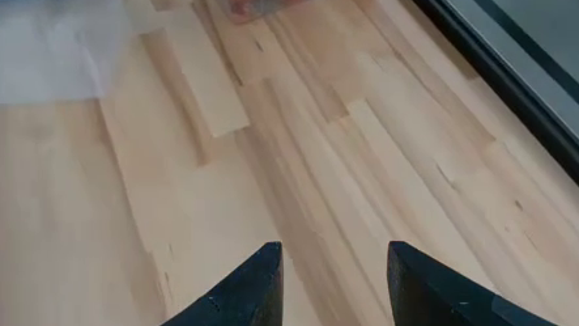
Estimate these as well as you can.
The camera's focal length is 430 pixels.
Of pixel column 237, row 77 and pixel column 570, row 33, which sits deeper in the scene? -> pixel column 570, row 33
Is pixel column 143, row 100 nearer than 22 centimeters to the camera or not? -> nope
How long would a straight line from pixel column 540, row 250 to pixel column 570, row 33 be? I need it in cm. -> approximately 170.8 centimeters
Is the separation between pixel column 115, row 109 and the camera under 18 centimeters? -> nope
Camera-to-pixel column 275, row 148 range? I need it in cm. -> approximately 42.2 centimeters
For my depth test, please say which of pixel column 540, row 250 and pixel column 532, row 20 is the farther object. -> pixel column 532, row 20
